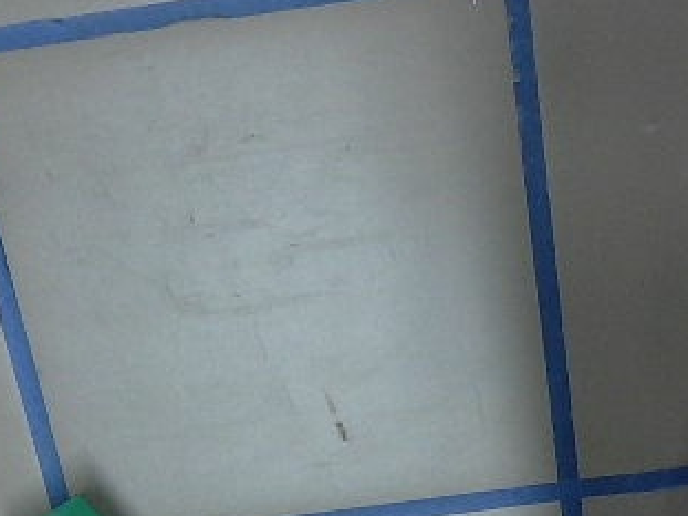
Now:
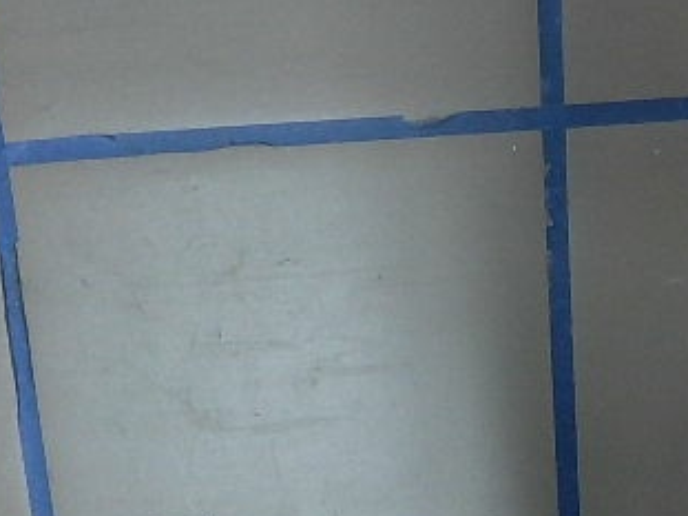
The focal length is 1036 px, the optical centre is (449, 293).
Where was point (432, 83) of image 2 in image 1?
out of view
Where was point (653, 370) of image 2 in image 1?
[633, 223]
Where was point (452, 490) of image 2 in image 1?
[439, 358]
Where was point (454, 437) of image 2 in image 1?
[437, 305]
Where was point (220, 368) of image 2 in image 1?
[195, 252]
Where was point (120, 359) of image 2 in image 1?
[94, 250]
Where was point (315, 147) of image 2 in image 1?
[269, 16]
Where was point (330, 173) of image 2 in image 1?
[288, 42]
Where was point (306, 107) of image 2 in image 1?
out of view
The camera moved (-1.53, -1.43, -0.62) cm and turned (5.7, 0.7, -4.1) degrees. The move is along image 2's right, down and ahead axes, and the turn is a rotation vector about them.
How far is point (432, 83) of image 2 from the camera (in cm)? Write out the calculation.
Match in image 1: out of view, so can't triangulate
Depth ≈ 43.4 cm
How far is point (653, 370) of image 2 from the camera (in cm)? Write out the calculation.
Match in image 1: (633, 223)
Lens distortion: small
Without the rotation = (633, 223) rotated by (-5.7, -0.7, 4.1) degrees = (621, 339)
Parallax in x = 621 - 653 = -32 px
Pixels from centre = 621 - 449 = 172 px
Depth = (focal length × move right - pixels from centre × move ahead) / parallax = (1036 × (-1.53) - 172 × (-0.62)) / (-32) = (-1585.08 - (-106.64)) / (-32) = -1478.44 / (-32) = 46.2 cm
